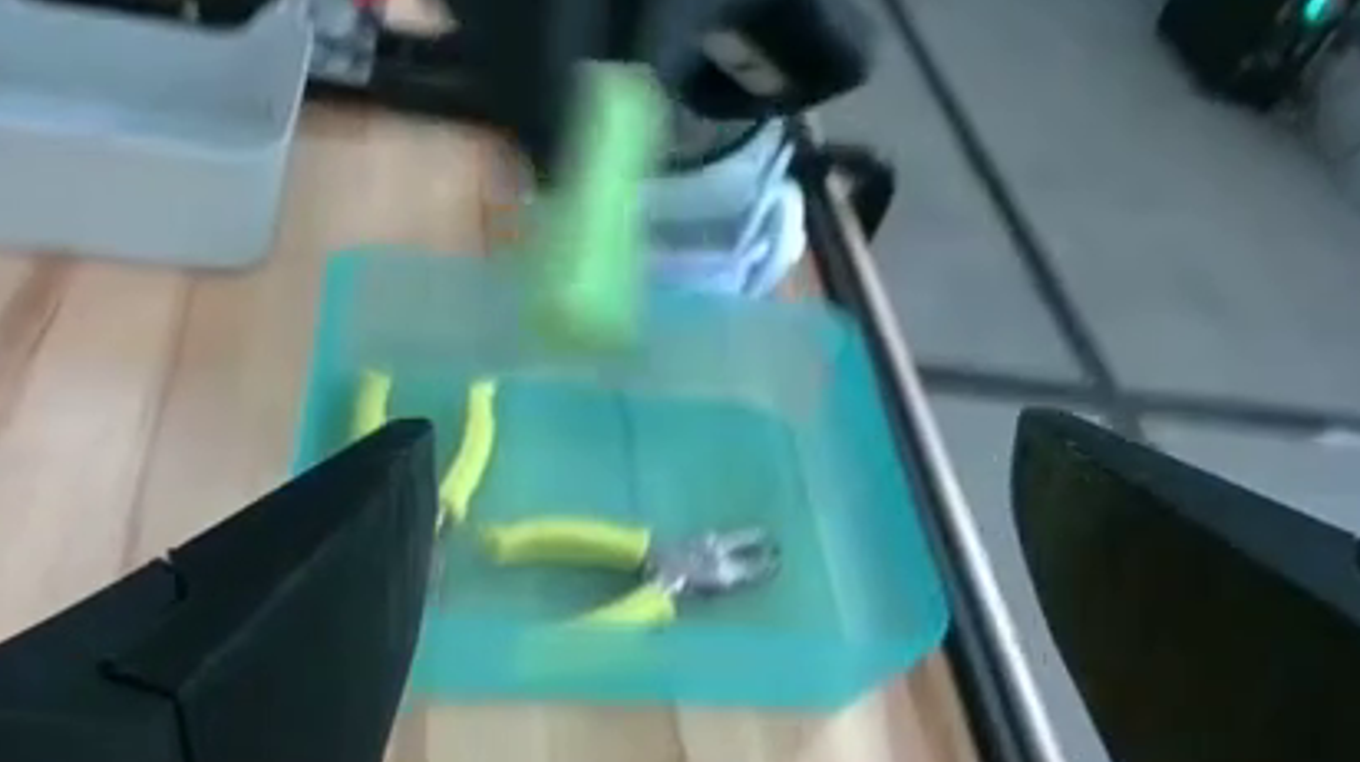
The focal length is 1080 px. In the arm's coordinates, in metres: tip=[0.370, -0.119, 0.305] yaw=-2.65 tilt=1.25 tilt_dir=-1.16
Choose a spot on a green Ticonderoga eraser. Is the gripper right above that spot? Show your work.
Green Ticonderoga eraser: at (589, 225)
Spot straight below the gripper: below the image
Offset right in the image ≈ -0.013 m
Offset up in the image ≈ 0.085 m
Image right, in the arm's axes = (cos(yaw), sin(yaw)) = (cos(-2.65), sin(-2.65)) = (-0.882, -0.472)
Image up, in the arm's axes = (-sin(yaw), cos(yaw)) = (0.472, -0.882)
Move = offset right × image right + offset up × image up = -0.013 × (-0.882, -0.472) + 0.085 × (0.472, -0.882) = (0.052, -0.069) m
Target = tip + move = (0.370, -0.119) + (0.052, -0.069) = (0.422, -0.188) m
Length of the move = √(0.052² + (-0.069)²) = 0.086 m
Lined up (within 0.02 m)? 0.086 ≥ 0.02, so no
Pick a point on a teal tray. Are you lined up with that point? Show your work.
Teal tray: at (711, 430)
Spot straight below the gripper: below the image
Offset right in the image ≈ 0.097 m
Offset up in the image ≈ 0.303 m
Image right, in the arm's axes = (cos(yaw), sin(yaw)) = (cos(-2.65), sin(-2.65)) = (-0.882, -0.472)
Image up, in the arm's axes = (-sin(yaw), cos(yaw)) = (0.472, -0.882)
Move = offset right × image right + offset up × image up = 0.097 × (-0.882, -0.472) + 0.303 × (0.472, -0.882) = (0.057, -0.313) m
Target = tip + move = (0.370, -0.119) + (0.057, -0.313) = (0.427, -0.432) m
Length of the move = √(0.057² + (-0.313)²) = 0.318 m
Lined up (within 0.02 m)? 0.318 ≥ 0.02, so no
